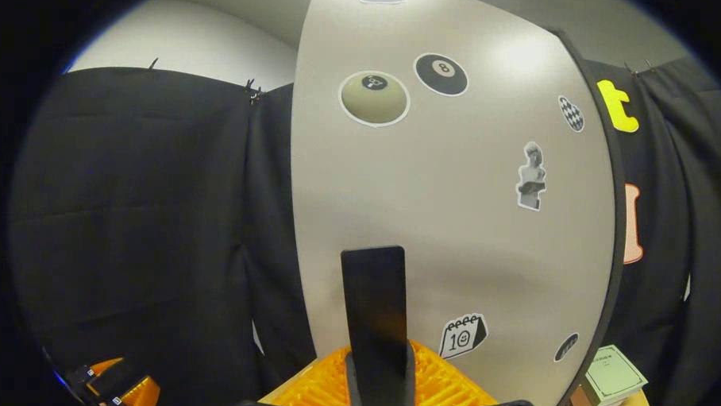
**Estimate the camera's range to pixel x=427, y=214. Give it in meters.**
Pixel x=427, y=214 sits about 0.164 m away.

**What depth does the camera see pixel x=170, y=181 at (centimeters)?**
Approximately 39.7 cm.

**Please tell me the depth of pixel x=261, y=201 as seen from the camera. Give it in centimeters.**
Depth: 62.5 cm.

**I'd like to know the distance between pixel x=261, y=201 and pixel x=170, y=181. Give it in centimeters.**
approx 26.3 cm

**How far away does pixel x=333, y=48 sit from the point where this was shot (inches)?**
I'd estimate 6.3 in.

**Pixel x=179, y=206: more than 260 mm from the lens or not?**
yes

